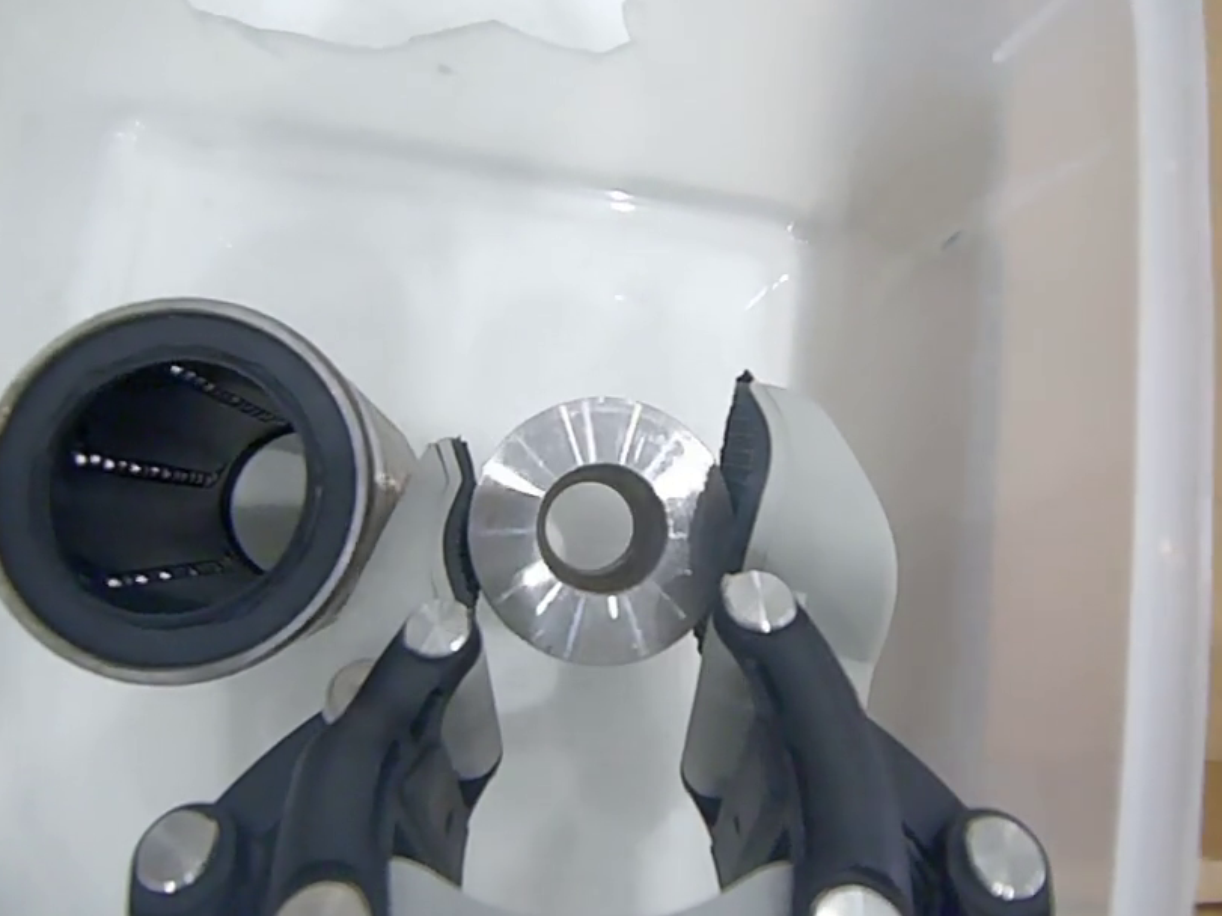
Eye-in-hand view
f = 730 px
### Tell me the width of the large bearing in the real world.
5.1 centimeters

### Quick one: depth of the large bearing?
12.9 centimeters

